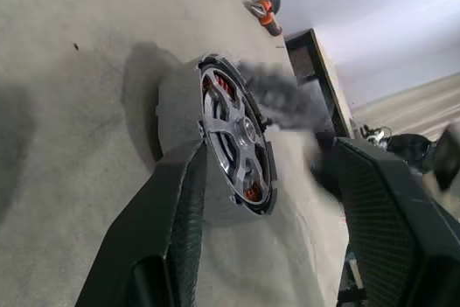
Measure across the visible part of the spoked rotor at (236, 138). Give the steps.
True size: about 7.7 cm
Edge pixels: (206, 67), (264, 201)
Size in pixels = sqrt((264 - 206)^2 + (201 - 67)^2) = 146 px
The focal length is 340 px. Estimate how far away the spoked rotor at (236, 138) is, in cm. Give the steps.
Distance from the camera = focal length * true size / size in pixels = 340 * 7.7 / 146 = 17.9 cm
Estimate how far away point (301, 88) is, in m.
0.246
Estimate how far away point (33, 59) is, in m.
0.108
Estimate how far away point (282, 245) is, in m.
0.274
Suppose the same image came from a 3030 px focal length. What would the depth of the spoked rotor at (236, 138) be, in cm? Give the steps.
Distance from the camera = focal length * true size / size in pixels = 3030 * 7.7 / 146 = 159.8 cm
